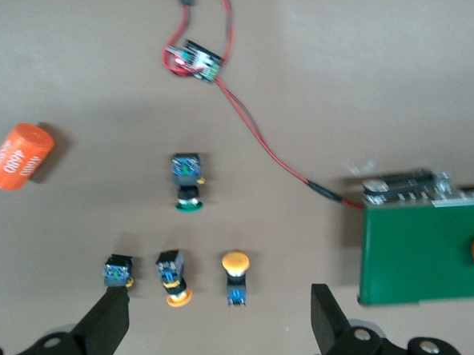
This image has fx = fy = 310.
What move in the plane at right angles to the fingers makes the tool tip face the orange cylinder at column 27, row 145 head-on?
=> left: 25.2 cm and up: 8.0 cm
How far from the camera would you say the orange cylinder at column 27, row 145 is?
=> 37.8 cm
